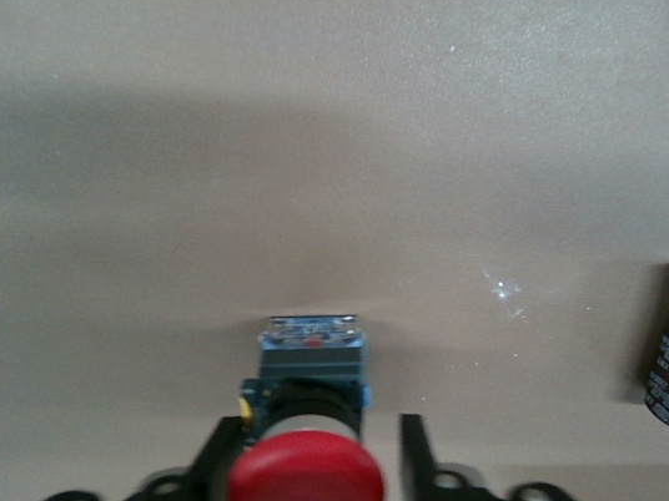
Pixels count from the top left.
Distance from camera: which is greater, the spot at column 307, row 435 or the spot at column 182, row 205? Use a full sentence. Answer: Of the spot at column 307, row 435 and the spot at column 182, row 205, the more remote from the camera is the spot at column 182, row 205.
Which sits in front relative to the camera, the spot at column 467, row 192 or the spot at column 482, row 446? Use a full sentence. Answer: In the comparison between the spot at column 467, row 192 and the spot at column 482, row 446, the closer to the camera is the spot at column 467, row 192.
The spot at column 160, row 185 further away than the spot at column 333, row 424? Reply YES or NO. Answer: YES
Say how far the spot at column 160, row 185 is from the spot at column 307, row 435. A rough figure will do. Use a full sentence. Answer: As the crow flies, the spot at column 160, row 185 to the spot at column 307, row 435 is 10 cm.
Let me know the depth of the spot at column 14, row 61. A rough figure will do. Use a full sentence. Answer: The spot at column 14, row 61 is at a depth of 15 cm.
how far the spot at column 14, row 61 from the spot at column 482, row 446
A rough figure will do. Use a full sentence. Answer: The spot at column 14, row 61 and the spot at column 482, row 446 are 22 cm apart.
